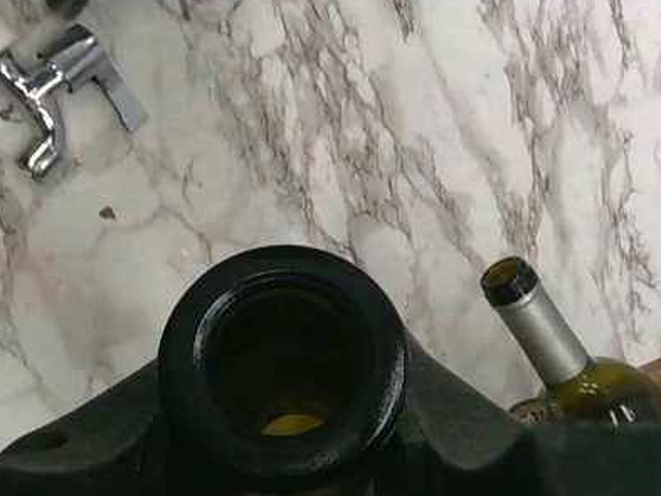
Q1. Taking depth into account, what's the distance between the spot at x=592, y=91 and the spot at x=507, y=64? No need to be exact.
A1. 105 mm

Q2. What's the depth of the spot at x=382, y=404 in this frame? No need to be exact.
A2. 89 mm

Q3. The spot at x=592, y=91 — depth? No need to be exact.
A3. 595 mm

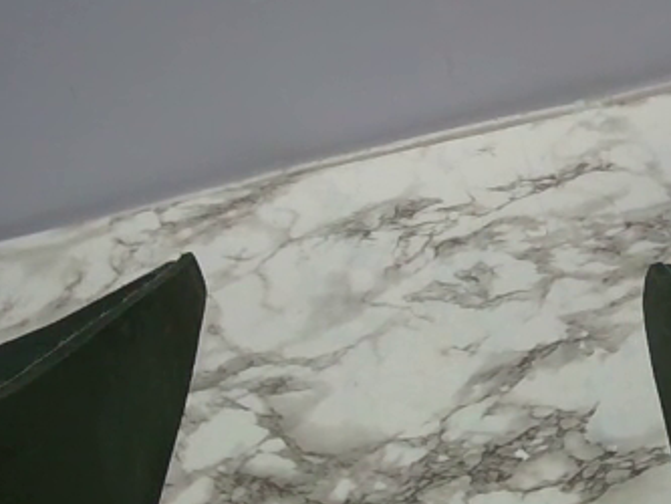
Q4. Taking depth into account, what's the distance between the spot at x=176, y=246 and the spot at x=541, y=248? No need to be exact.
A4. 310 mm

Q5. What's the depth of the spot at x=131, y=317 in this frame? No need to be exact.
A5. 122 mm

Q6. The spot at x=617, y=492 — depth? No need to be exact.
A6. 450 mm

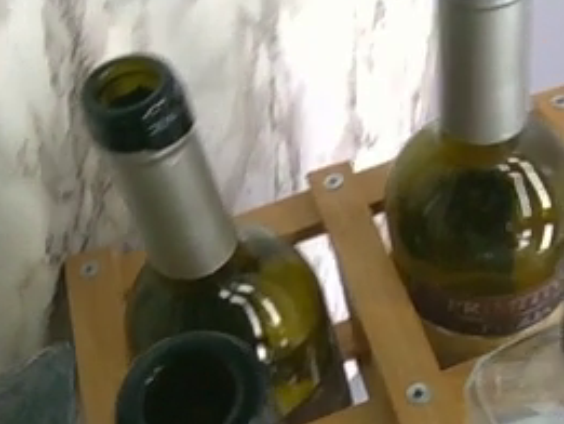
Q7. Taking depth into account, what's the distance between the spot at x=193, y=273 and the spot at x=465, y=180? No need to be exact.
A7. 95 mm

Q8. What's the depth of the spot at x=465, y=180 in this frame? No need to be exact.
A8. 281 mm

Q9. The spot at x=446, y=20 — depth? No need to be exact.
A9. 227 mm

